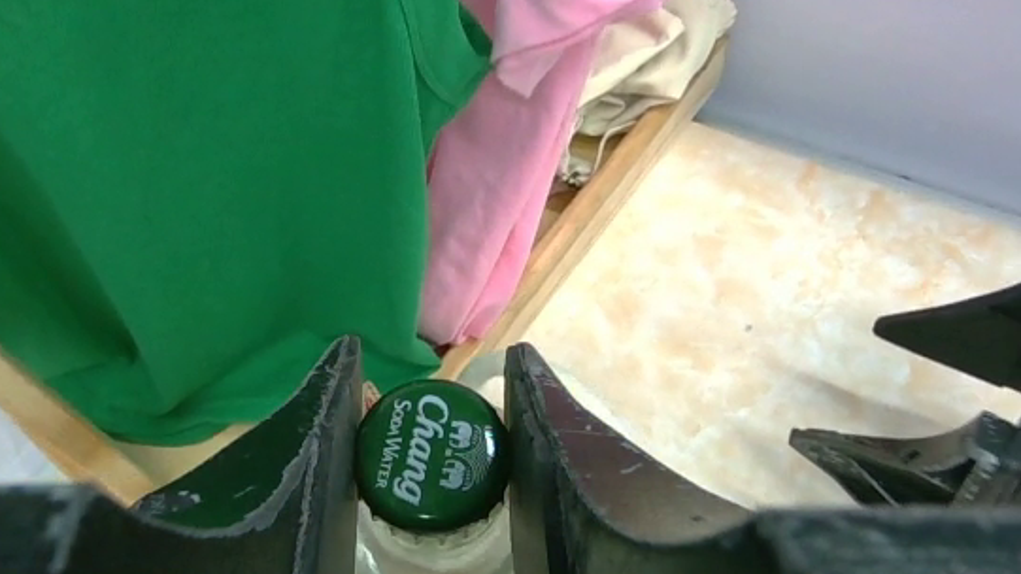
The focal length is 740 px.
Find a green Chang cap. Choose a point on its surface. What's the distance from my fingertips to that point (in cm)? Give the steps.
Where the fingertips would meet: pixel (438, 362), depth ~ 14.9 cm
Green Chang cap: pixel (431, 440), depth ~ 9.5 cm
Ahead = object depth - fingertip depth = 9.5 - 14.9 = -5.4 cm
Right of the fingertips ~ -0.1 cm
Down from the fingertips ~ 0.3 cm
Total distance = sqrt(ahead**2 + right**2 + down**2) = sqrt((-5.4)**2 + (-0.1)**2 + 0.3**2) = 5.4 cm
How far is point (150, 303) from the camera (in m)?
0.373
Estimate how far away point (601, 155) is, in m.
0.561
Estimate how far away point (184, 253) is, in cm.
35.0
